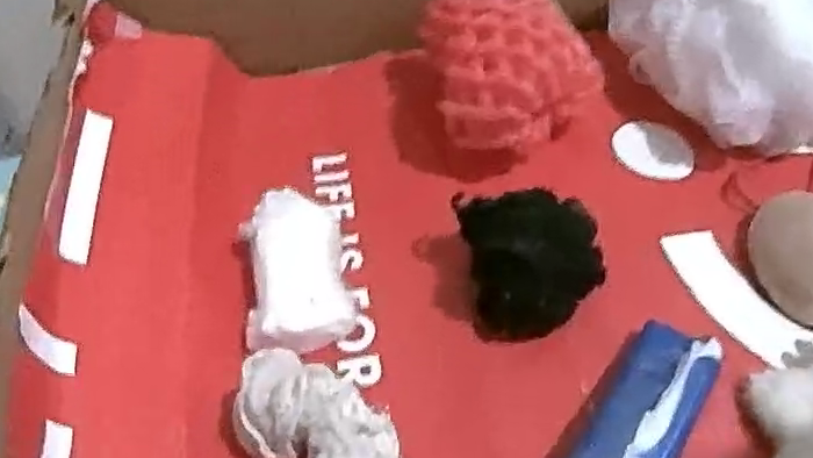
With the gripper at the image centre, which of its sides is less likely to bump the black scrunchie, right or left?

Left

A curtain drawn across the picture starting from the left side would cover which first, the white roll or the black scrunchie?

The white roll

